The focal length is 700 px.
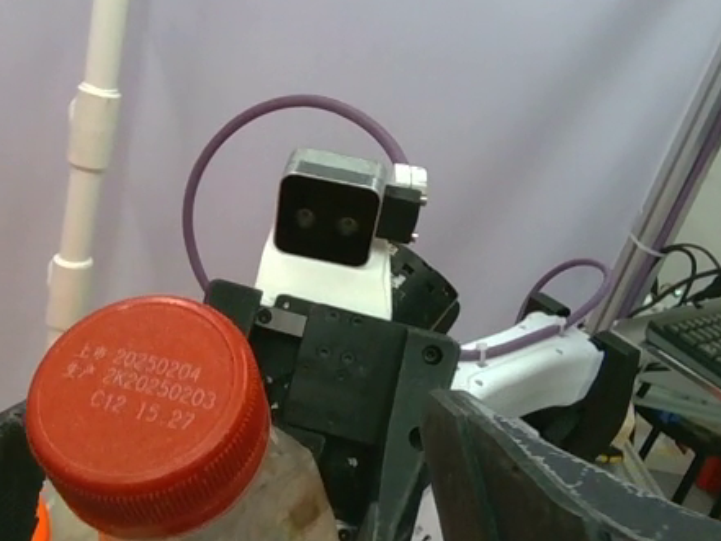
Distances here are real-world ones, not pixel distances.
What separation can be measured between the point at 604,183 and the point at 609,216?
0.126 ft

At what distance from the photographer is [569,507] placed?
0.087 meters

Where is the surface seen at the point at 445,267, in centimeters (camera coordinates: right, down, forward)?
(9.0, -0.3, 78.3)

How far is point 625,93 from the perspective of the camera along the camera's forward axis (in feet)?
2.365

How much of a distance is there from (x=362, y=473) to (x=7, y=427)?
0.169 metres

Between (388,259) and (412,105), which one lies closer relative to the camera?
(388,259)

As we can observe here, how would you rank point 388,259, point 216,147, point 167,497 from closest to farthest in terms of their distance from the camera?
1. point 167,497
2. point 388,259
3. point 216,147

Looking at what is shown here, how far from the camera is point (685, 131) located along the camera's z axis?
0.728 meters

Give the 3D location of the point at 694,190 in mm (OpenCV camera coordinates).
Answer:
(330, -79, 740)

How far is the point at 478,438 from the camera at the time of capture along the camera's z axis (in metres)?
0.119

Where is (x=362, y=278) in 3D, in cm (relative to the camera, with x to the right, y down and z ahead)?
(0.0, 0.4, 29.8)

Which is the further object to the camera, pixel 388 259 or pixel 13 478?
pixel 388 259

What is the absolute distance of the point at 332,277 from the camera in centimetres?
29.7

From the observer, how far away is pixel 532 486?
95 millimetres

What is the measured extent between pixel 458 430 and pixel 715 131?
2.261 feet

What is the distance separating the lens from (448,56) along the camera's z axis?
27.03 inches

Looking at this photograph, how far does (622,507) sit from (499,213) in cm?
68.9

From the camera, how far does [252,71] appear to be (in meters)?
0.671

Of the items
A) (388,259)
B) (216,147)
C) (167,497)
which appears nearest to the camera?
(167,497)

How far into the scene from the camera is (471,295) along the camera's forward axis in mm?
801

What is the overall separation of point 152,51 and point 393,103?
237 mm

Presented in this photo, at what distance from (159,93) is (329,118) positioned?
0.168 metres

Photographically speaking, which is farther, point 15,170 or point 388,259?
point 15,170
